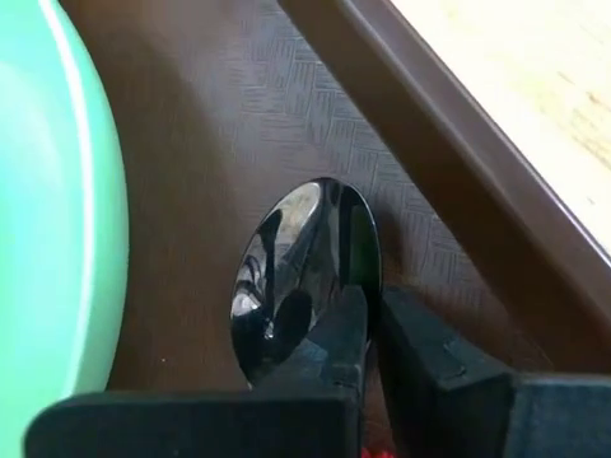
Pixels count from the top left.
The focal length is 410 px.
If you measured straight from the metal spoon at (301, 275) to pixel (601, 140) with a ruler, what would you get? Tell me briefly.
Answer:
Somewhere around 8.4 centimetres.
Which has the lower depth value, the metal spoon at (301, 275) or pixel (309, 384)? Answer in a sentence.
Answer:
That would be pixel (309, 384).
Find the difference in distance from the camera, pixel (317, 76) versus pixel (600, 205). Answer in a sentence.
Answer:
I'd say 2.8 centimetres.
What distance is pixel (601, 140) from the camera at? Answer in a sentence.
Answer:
I'd estimate 9.7 centimetres.
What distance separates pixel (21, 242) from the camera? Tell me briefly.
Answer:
Maybe 15.0 centimetres.
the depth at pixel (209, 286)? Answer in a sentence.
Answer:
The depth is 13.3 centimetres.
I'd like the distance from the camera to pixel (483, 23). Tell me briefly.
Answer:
10.9 centimetres from the camera.
